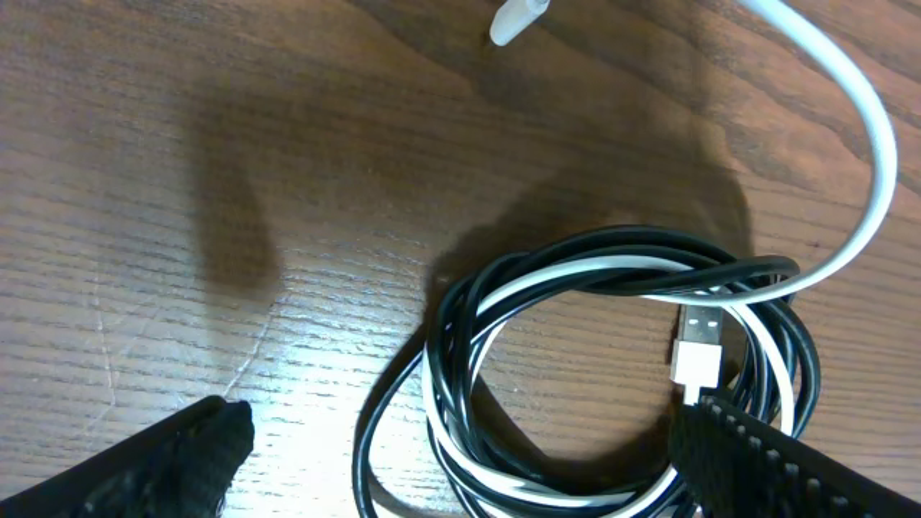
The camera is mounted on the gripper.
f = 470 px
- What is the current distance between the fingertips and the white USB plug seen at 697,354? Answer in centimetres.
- My estimate: 9.0 cm.
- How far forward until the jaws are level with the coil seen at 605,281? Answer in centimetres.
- Approximately 3.4 cm.
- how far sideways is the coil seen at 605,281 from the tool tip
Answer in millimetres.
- Roughly 37 mm to the right for the coil seen at 605,281.
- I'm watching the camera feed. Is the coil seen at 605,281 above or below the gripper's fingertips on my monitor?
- The coil seen at 605,281 appears above the gripper's fingertips in the picture.
